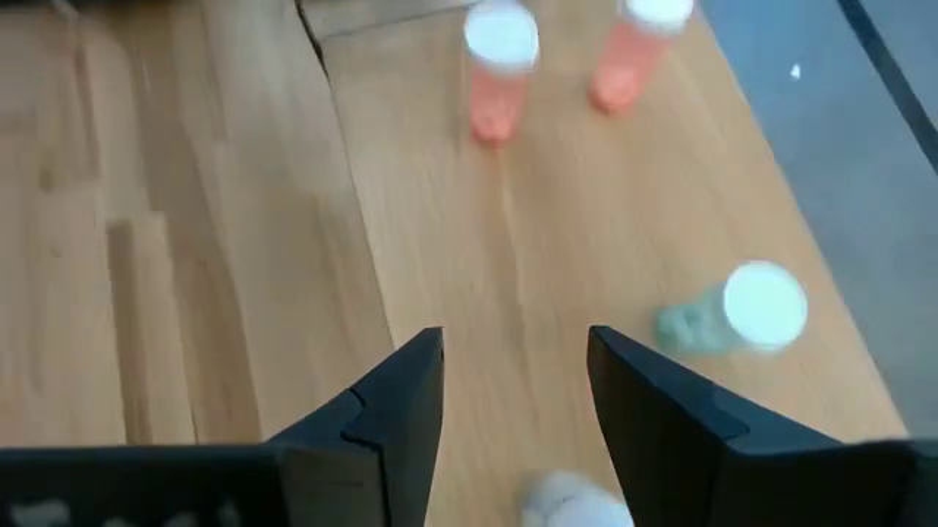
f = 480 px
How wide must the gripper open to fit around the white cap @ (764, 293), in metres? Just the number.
0.026
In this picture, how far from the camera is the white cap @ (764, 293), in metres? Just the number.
0.144
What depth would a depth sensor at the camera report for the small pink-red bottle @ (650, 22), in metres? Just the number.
0.171
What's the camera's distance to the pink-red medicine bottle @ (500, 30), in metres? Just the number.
0.169
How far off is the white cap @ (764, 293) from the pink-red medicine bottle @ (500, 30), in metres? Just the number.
0.125
